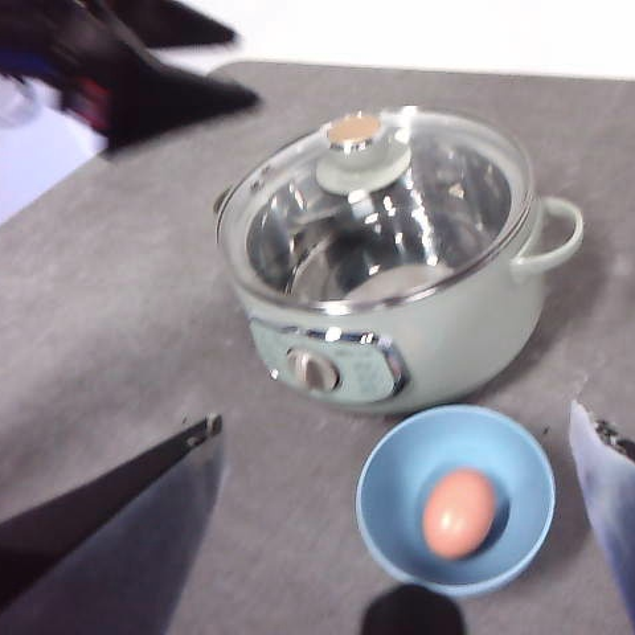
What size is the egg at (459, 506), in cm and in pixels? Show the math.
True size ~ 5.3 cm
Edge pixels: (459, 468), (459, 557)
Size in pixels = 557 - 468 = 89 px
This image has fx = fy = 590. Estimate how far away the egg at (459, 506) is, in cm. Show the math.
Depth = focal length * true size / size in pixels = 590 * 5.3 / 89 = 35.1 cm
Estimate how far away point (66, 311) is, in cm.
64.0
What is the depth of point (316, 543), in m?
0.412
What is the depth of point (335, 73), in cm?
92.7
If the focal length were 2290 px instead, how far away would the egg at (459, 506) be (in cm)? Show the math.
Depth = focal length * true size / size in pixels = 2290 * 5.3 / 89 = 136.4 cm
